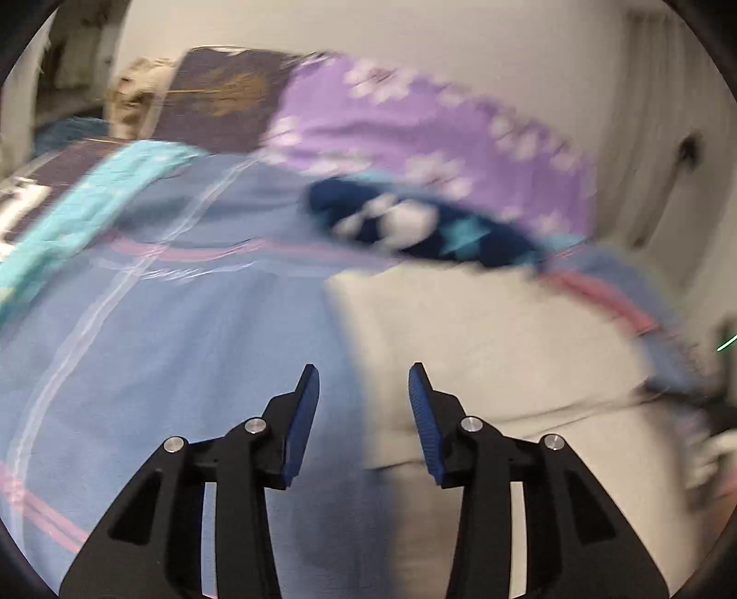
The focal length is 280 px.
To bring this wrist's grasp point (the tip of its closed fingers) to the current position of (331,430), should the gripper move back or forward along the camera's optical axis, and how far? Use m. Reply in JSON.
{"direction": "forward", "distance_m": 0.025}

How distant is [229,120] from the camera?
0.751 metres

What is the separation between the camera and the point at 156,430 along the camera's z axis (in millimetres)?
126

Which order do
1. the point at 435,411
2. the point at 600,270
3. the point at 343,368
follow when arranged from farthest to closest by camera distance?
1. the point at 600,270
2. the point at 343,368
3. the point at 435,411

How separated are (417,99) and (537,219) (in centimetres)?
67.9

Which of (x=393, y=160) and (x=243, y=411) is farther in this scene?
(x=393, y=160)

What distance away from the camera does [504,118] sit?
2.927 feet

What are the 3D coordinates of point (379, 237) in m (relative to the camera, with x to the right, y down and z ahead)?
(0.020, -0.088, 0.389)

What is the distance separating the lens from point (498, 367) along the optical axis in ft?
0.709

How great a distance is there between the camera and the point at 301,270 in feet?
0.929

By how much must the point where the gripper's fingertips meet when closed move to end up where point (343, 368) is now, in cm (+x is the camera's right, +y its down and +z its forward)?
(-1.5, 1.3, 6.4)

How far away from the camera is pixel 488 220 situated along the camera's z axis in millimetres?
356

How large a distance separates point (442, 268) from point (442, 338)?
0.130m

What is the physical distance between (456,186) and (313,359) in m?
0.923

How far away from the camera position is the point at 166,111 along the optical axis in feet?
2.234

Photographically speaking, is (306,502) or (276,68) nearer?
(306,502)

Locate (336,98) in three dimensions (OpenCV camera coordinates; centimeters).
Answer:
(-9.9, -70.1, 80.5)

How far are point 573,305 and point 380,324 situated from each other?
0.349m

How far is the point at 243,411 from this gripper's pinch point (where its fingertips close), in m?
0.084

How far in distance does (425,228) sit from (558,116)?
4.354 ft

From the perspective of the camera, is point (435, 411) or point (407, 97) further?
point (407, 97)

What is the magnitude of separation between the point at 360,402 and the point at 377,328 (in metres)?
0.063

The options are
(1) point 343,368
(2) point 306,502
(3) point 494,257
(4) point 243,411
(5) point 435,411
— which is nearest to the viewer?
(5) point 435,411

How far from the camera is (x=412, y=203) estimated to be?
1.224ft

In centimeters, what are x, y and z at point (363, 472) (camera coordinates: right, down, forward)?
(-0.1, 9.5, 13.7)

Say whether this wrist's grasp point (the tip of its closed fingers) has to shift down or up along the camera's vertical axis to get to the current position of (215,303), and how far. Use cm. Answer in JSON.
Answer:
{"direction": "up", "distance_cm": 3.2}

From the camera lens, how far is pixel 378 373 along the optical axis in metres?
0.183
